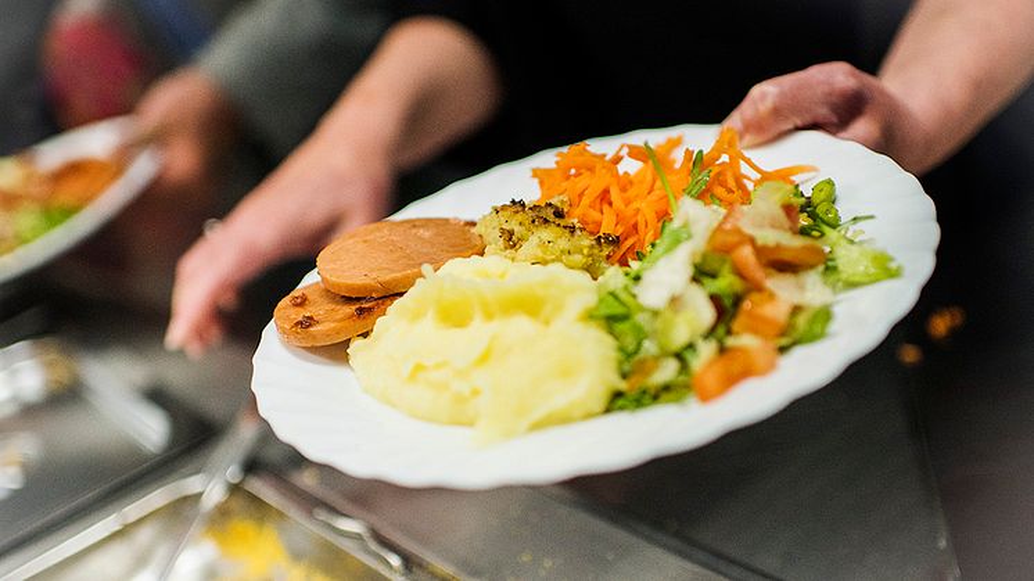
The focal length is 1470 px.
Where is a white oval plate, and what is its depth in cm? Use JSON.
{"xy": [624, 436], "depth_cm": 50.2}
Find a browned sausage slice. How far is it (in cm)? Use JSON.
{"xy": [392, 254], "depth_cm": 60.3}
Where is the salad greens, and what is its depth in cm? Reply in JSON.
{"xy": [718, 289], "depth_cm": 52.9}
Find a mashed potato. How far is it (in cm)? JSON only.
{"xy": [492, 348], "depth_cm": 54.0}
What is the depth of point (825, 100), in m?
0.589
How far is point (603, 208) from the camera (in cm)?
59.6
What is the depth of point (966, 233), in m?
0.615
